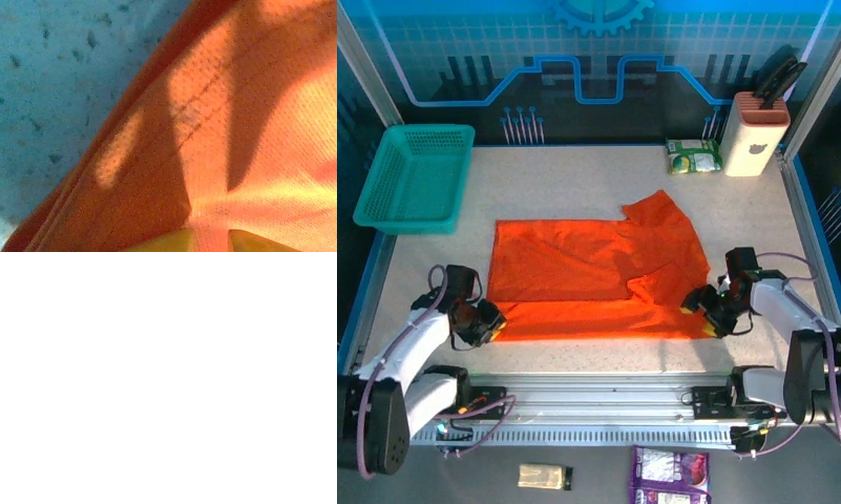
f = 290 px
Are the gripper fingertips closer than 9 cm to the t-shirt at (288,147)?
(a) Yes (b) No
a

